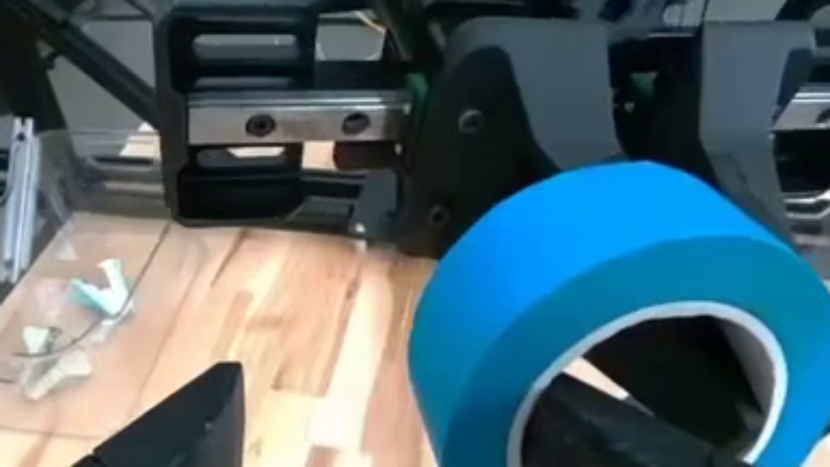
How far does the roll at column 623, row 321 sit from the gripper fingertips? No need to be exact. 0.04 m
